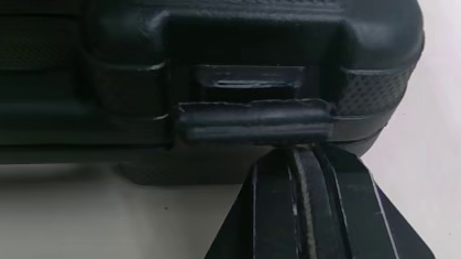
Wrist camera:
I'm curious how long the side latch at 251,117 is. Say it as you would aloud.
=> three centimetres
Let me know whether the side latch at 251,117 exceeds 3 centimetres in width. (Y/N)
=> N
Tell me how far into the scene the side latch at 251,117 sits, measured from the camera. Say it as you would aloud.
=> eight centimetres
